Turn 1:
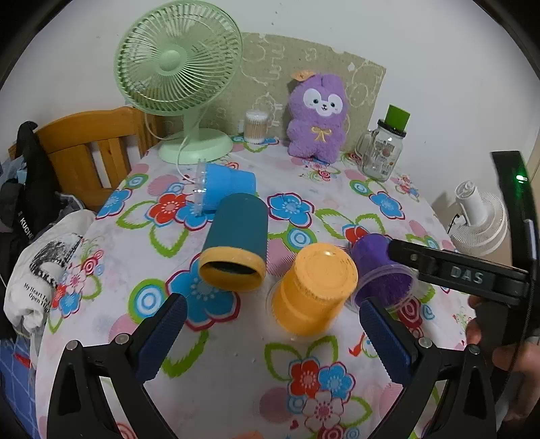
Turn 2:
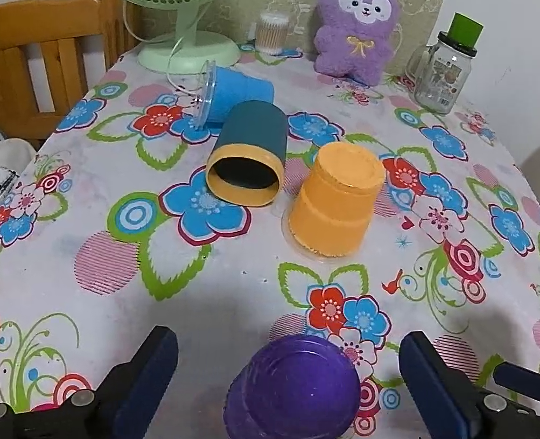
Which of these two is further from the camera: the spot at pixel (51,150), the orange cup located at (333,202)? spot at pixel (51,150)
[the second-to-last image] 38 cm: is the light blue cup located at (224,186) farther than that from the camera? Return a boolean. False
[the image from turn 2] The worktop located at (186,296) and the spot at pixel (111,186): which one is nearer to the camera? worktop located at (186,296)
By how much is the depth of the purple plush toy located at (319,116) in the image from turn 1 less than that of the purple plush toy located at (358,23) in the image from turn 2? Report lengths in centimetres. 7.2
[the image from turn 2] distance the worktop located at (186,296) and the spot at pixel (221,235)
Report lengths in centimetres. 6.3
